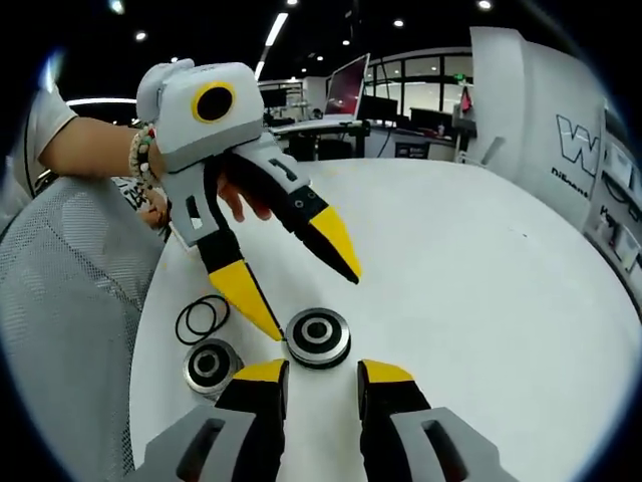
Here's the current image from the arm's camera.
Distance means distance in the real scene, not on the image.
point column 144, row 200 → point column 204, row 144 length ... 0.787m.
which nearer point column 269, row 381 vs point column 314, row 319 ... Point column 269, row 381.
point column 144, row 200 camera distance ... 0.577m.
depth of point column 263, row 342 ... 0.143m.
depth of point column 488, row 154 ... 1.372m.
